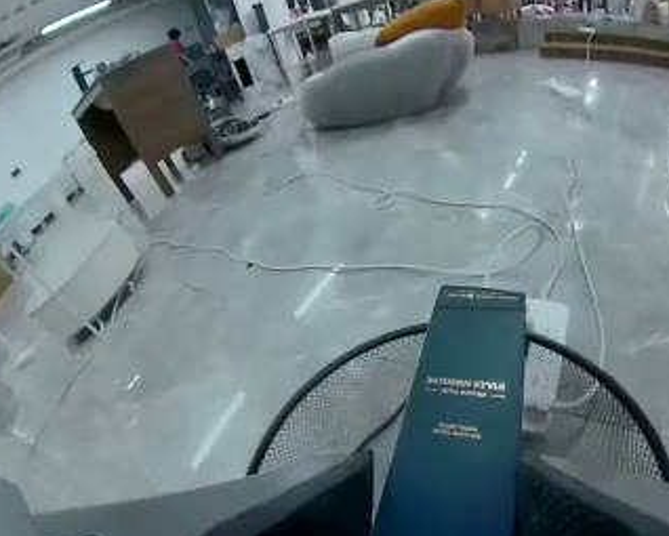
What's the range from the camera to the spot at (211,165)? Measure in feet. 6.6
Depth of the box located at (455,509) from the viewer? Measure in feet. 0.2
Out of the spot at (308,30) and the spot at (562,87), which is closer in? spot at (562,87)
